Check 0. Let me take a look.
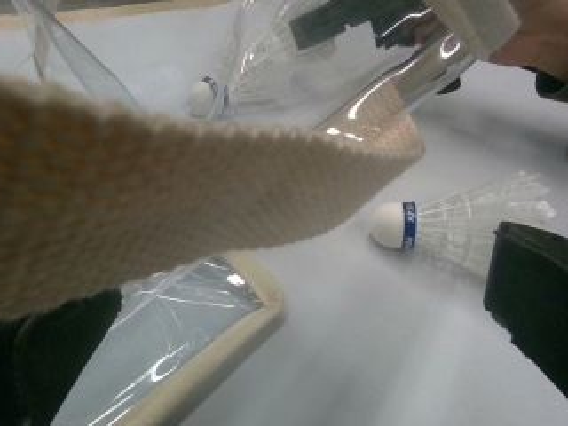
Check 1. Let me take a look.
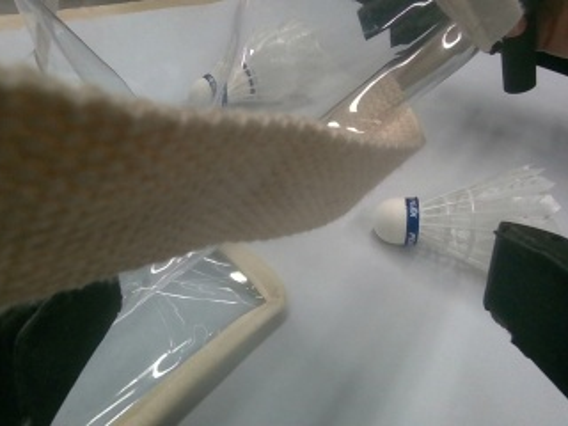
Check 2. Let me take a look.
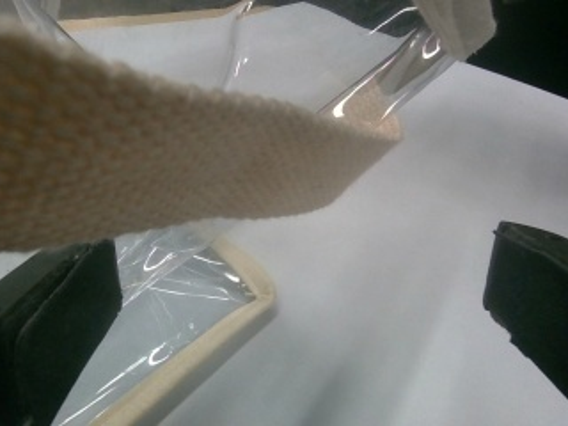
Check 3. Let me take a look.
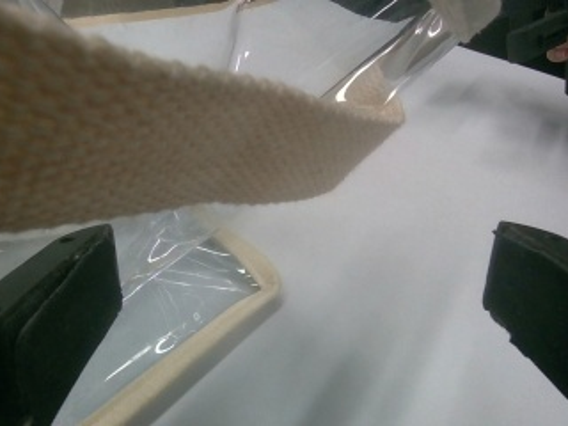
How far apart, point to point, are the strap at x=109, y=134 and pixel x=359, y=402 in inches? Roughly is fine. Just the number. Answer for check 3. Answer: 6
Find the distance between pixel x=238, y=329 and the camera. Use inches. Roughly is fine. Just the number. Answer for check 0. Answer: 6
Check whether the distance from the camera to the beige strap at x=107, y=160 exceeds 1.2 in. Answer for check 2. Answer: yes
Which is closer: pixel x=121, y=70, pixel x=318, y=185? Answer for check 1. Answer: pixel x=318, y=185
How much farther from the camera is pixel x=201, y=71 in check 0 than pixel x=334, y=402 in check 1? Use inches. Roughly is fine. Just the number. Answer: 9
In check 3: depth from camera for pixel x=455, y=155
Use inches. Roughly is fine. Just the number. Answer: 13
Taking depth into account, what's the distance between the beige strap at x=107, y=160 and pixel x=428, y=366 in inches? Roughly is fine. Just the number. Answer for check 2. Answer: 7
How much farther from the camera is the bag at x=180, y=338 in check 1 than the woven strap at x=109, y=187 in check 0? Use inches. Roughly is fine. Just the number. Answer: 5
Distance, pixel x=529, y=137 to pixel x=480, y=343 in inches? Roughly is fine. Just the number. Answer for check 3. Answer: 10
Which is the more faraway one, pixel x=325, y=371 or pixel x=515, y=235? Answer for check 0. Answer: pixel x=325, y=371
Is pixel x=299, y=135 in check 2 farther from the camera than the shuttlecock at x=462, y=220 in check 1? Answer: no
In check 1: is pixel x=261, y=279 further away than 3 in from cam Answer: yes
